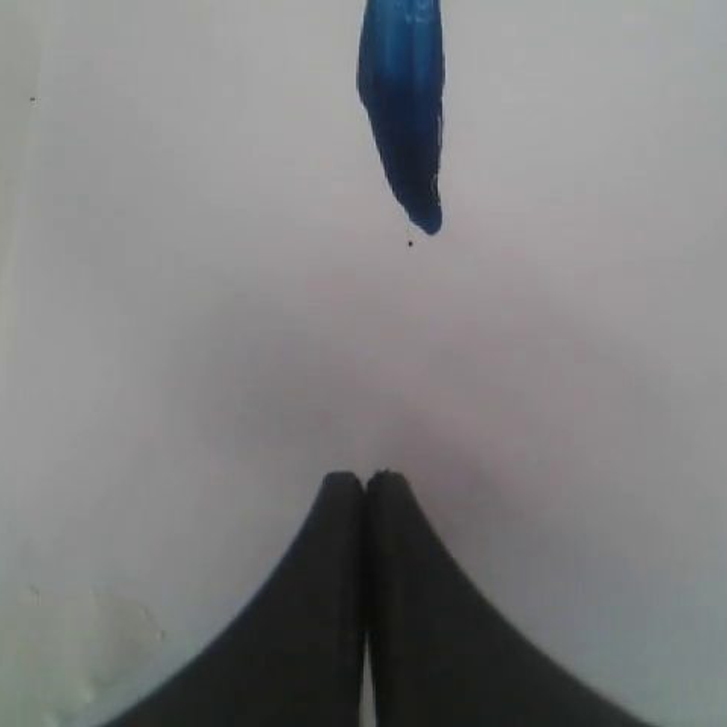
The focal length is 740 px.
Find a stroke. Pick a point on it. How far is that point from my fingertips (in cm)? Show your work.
Where the fingertips would meet: at (363, 528), depth ≈ 12.0 cm
Stroke: at (405, 100), depth ≈ 16.5 cm
Forward = object depth − fingertip depth = 16.5 − 12.0 = 4.5 cm
Right of the fingertips ≈ 1.0 cm
Down from the fingertips ≈ -8.2 cm
Distance = √(forward² + right² + down²) = √(4.5² + 1.0² + (-8.2)²) = 9.4 cm
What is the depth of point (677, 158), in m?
0.17
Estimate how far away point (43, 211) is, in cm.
14.1
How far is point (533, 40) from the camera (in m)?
0.18
